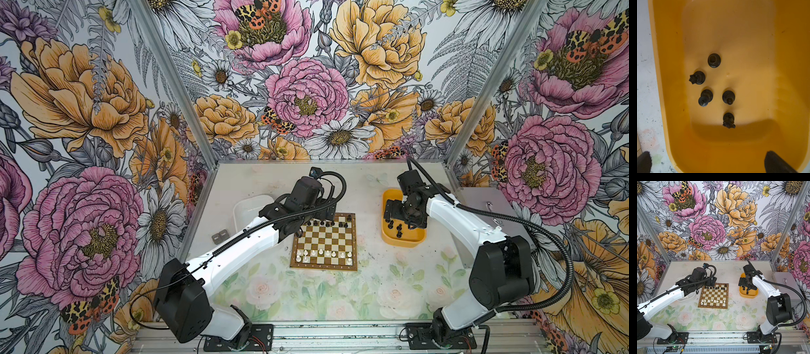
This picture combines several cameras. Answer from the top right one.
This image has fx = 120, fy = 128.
Quick check: fingertips to the yellow tray at [659, 70], along the approach axis, how far?
(A) 3.1 centimeters (B) 6.4 centimeters (C) 13.6 centimeters
Answer: (B) 6.4 centimeters
What is the lateral distance, with direction, from the gripper tips to the yellow tray at [659, 70]?
(A) right 5.2 centimeters (B) left 5.2 centimeters
Answer: (B) left 5.2 centimeters
